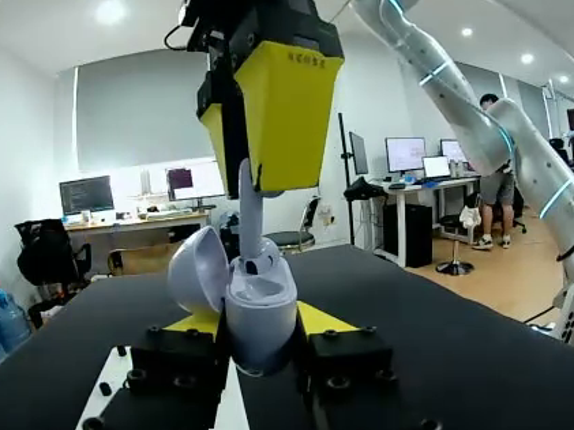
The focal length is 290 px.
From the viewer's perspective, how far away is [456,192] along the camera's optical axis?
3143 mm

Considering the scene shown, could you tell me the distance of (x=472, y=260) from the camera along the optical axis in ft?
7.253

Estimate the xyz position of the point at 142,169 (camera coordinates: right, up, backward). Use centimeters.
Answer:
(-143.0, 44.3, -257.3)

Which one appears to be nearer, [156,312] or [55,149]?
[156,312]

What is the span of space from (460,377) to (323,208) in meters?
2.888

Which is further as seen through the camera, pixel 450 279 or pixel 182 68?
pixel 182 68

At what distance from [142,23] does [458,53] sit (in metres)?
3.843

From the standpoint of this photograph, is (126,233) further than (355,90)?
No

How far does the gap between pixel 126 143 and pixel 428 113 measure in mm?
3499

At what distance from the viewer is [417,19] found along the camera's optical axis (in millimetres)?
2183

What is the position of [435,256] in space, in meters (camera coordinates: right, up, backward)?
(1.442, -0.417, -2.503)

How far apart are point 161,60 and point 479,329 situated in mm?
3211

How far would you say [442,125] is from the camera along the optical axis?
10.450ft

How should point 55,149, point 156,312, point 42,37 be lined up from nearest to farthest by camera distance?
1. point 156,312
2. point 42,37
3. point 55,149

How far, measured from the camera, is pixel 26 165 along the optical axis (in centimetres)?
178.8

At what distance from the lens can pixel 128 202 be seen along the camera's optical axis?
2528 mm

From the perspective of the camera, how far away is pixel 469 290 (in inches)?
67.22

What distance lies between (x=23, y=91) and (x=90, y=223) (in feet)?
4.897

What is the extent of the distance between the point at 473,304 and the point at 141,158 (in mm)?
2893

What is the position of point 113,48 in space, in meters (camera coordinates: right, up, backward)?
(-1.695, 1.653, -2.114)

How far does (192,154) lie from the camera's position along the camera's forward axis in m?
2.689

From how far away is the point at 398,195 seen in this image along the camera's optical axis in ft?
7.497

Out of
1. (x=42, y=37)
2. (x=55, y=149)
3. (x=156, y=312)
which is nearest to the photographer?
(x=156, y=312)
